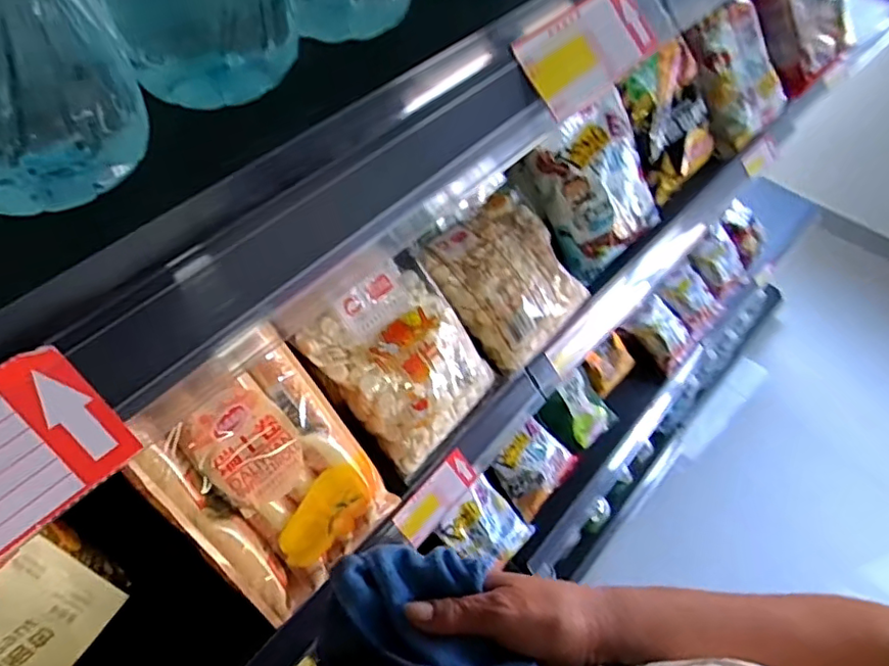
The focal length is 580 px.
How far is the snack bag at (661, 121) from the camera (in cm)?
78.5
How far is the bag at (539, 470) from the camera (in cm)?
112.0
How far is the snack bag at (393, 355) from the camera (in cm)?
54.6
